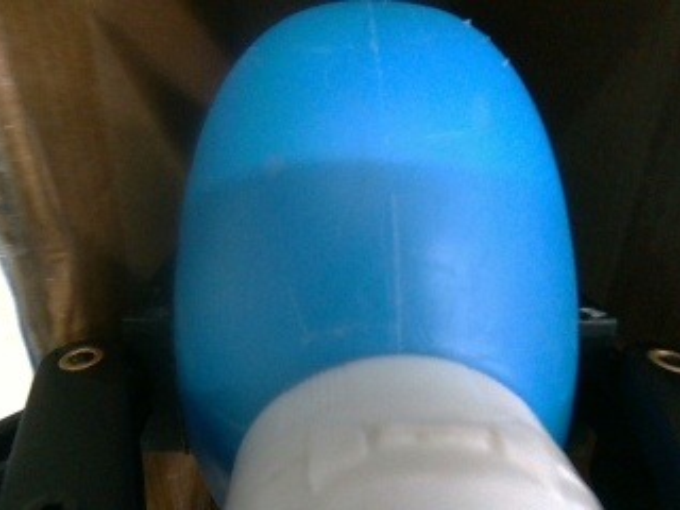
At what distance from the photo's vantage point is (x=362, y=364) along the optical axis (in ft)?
0.208

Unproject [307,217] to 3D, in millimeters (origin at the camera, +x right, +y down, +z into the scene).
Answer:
(-5, -5, 66)

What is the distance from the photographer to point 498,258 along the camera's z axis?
70mm

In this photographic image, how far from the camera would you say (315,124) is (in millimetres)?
68

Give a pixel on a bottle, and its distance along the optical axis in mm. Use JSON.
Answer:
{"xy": [381, 232], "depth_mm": 65}

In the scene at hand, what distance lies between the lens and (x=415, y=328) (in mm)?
65

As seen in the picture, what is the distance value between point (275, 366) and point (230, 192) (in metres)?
0.027

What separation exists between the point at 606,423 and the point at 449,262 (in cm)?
4.0

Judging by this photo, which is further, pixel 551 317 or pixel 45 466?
pixel 551 317

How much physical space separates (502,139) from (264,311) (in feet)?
0.147

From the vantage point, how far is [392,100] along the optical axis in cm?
6.9

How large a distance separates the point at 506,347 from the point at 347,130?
39mm

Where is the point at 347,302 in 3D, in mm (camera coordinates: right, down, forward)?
(1, 7, 65)

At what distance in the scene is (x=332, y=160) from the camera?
6.6 centimetres

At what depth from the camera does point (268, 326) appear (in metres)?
0.066

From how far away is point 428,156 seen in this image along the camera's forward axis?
0.068 metres

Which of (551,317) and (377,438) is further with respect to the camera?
(551,317)
